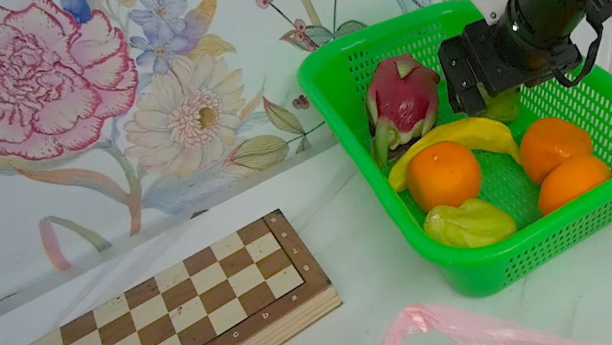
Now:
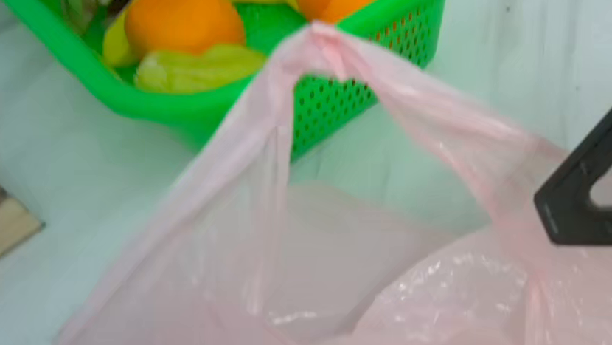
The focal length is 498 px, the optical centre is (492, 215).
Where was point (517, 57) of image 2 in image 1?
out of view
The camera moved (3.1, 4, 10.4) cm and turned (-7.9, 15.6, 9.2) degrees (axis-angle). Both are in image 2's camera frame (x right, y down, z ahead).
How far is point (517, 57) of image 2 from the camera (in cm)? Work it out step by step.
In image 1: out of view, so can't triangulate
Depth ≈ 42.4 cm
